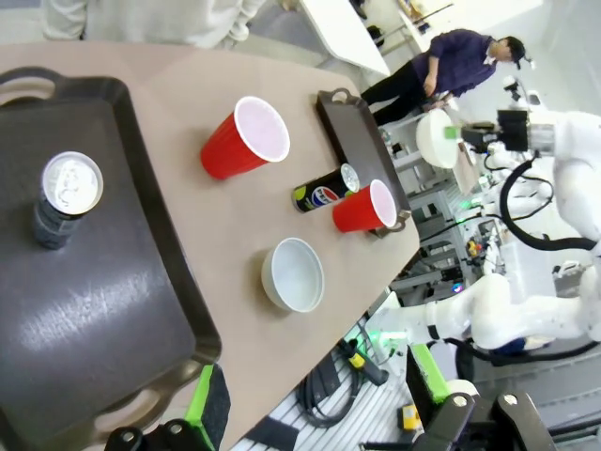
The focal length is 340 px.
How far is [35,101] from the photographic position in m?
0.289

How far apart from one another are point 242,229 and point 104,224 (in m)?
0.222

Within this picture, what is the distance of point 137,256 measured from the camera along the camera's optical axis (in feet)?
1.225

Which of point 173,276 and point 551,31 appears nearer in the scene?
point 173,276

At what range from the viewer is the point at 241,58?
0.634 m

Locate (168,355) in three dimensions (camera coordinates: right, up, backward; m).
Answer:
(-0.150, -0.148, -0.375)

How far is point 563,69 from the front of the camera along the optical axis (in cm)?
261.7

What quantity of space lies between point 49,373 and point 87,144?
26.0 centimetres

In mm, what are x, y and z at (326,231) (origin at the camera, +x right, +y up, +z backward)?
(69, 3, -701)

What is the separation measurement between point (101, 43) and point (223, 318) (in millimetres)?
429

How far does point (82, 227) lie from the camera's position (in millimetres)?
322

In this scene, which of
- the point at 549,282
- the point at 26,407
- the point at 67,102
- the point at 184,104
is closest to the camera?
the point at 26,407

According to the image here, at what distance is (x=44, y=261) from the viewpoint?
278 mm

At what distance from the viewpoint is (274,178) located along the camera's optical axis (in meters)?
0.611

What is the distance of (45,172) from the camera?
0.681ft

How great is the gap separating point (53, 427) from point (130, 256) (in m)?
0.213

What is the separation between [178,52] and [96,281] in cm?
40.7

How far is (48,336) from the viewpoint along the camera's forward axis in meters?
0.262

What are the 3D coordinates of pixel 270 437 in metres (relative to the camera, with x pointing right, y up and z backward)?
(-0.050, -0.464, -0.679)

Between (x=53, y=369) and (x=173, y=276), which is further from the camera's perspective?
(x=173, y=276)

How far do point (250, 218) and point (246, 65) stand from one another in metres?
0.340

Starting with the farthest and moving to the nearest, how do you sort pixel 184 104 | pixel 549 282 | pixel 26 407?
pixel 549 282
pixel 184 104
pixel 26 407

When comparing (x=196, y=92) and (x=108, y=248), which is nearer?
(x=108, y=248)
